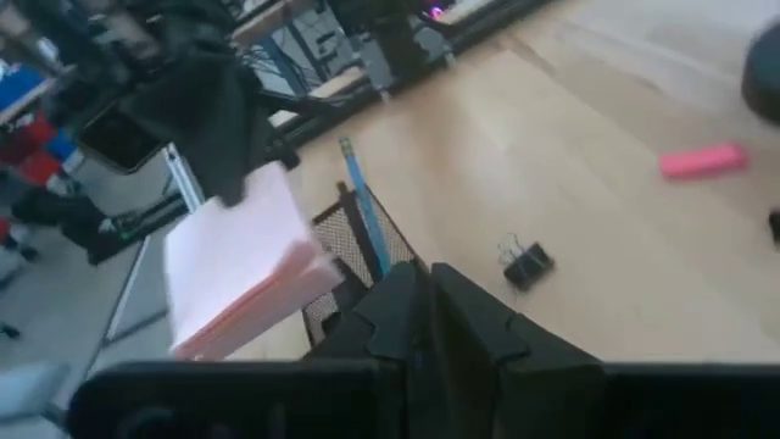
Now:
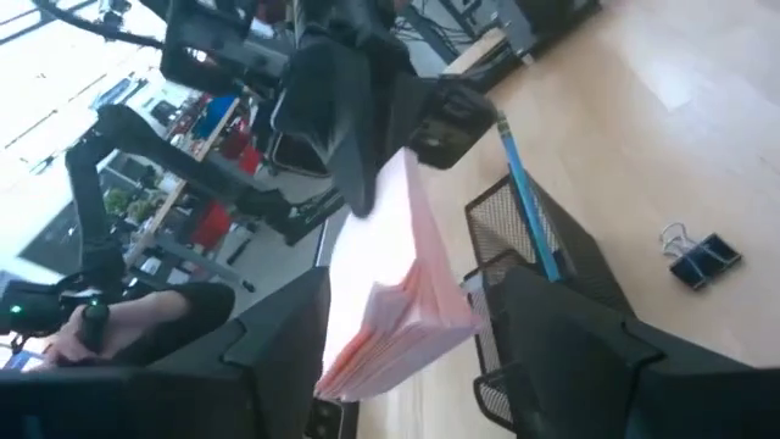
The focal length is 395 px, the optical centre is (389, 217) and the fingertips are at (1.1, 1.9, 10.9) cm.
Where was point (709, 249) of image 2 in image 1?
[532, 255]
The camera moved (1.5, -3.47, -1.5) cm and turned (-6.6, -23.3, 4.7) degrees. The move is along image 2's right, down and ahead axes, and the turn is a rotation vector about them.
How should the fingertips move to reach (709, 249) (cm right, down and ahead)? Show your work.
Match in image 1: (532, 255)
Lens distortion: small
With the camera's turn undone = (532, 255) rotated by (6.6, 23.3, -4.7) degrees = (761, 190)
Parallax in y = 190 - 249 = -59 px
Pixels from centre = 190 - 217 = -27 px
Depth = (focal length · move down - pixels from centre · move ahead) / parallax = (395 · (-3.47) - (-27) · (-1.5)) / (-59) = (-1370.65 - 40.5) / (-59) = -1411.15 / (-59) = 23.9 cm
Right of the camera ≈ 19.7 cm
Down from the camera ≈ 2.0 cm
From the fingertips = (right, down, depth) - fingertips = (19.7, 2.0, 23.9) - (1.1, 1.9, 10.9) = (18.6, 0.1, 13.0) cm
If I closed now, would that point be between the fingertips? no
